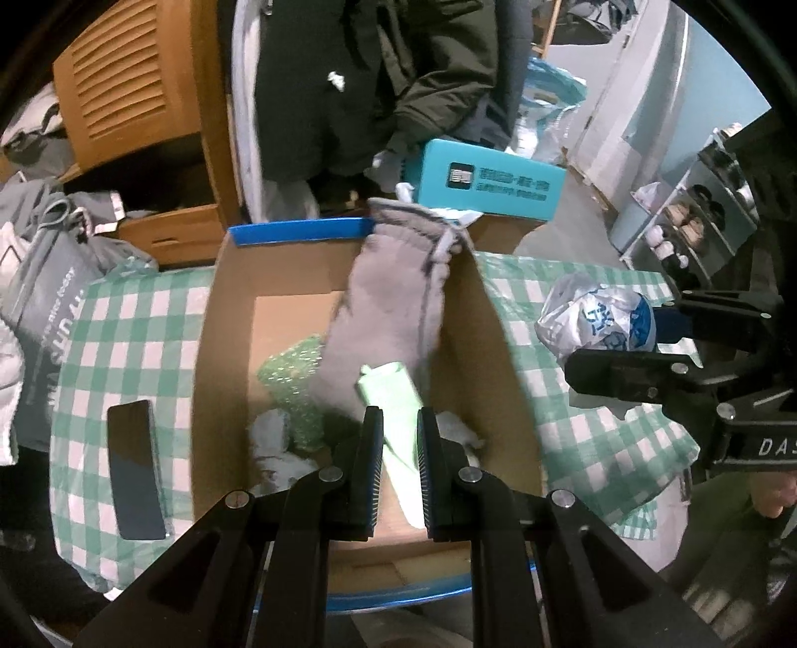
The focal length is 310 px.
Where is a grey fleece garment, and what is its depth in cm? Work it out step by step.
Location: (393, 309)
Opposite edges: (359, 421), (427, 208)
Size in pixels = √((427 − 359)² + (421 − 208)²) = 224 px
Real size ≈ 18.3 cm
Depth = focal length × real size ÷ size in pixels = 310 × 18.3 ÷ 224 = 25.3 cm
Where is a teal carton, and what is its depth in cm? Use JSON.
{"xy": [491, 181], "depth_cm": 52.3}
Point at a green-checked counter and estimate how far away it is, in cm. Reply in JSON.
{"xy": [588, 439], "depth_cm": 31.9}
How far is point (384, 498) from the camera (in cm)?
25.4
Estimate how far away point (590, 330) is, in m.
0.096
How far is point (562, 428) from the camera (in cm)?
32.0
